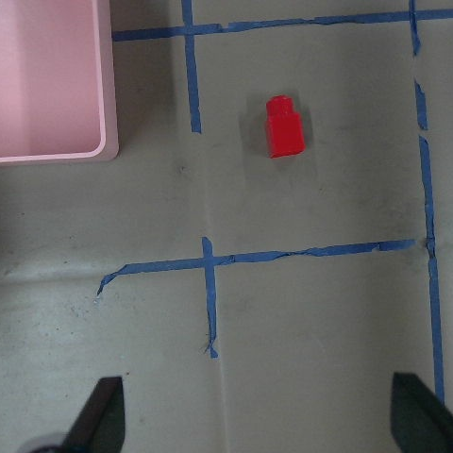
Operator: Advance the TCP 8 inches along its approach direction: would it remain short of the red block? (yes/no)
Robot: Yes
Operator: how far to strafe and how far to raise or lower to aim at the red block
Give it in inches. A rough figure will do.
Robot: Right 2 inches, up 5 inches
